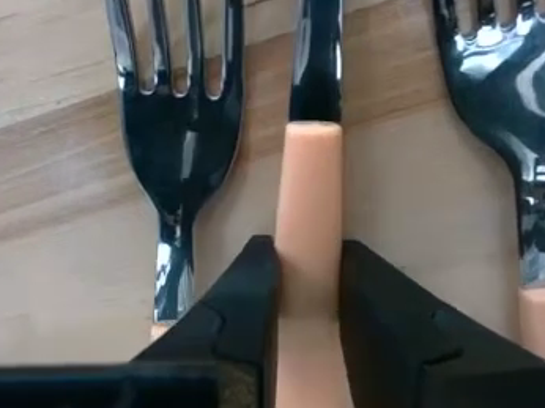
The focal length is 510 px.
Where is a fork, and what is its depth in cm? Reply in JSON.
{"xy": [180, 120], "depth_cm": 9.5}
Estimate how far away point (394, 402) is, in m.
0.069
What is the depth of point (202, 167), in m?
0.097
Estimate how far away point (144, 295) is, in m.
0.114
